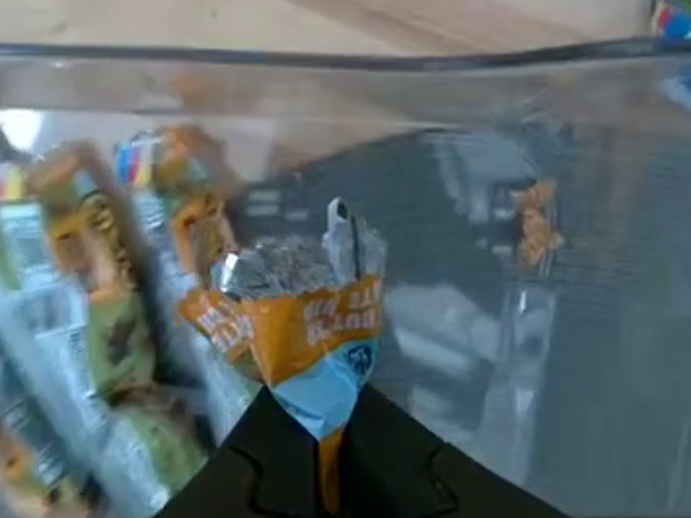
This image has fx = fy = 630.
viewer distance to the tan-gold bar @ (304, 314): 3 inches
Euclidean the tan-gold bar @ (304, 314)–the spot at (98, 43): 5 inches
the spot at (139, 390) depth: 7 inches
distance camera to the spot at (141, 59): 7 inches
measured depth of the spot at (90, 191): 7 inches
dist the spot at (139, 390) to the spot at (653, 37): 7 inches
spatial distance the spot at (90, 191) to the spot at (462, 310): 4 inches
